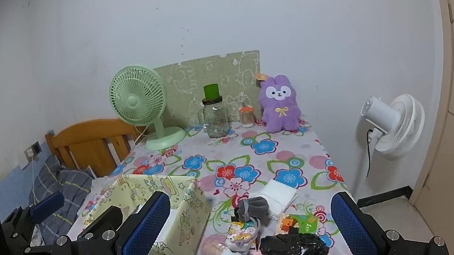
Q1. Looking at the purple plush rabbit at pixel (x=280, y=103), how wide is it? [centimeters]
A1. Around 13.5 centimeters across.

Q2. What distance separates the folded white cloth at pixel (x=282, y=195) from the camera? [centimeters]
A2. About 37.5 centimeters.

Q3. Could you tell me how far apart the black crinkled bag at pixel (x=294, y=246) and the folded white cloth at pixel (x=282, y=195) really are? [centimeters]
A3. 13.8 centimeters

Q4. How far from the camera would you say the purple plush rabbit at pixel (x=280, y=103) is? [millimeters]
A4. The depth is 662 millimeters.

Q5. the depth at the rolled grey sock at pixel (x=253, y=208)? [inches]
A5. Roughly 12.1 inches.

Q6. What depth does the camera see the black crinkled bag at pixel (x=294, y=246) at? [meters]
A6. Roughly 0.244 meters.

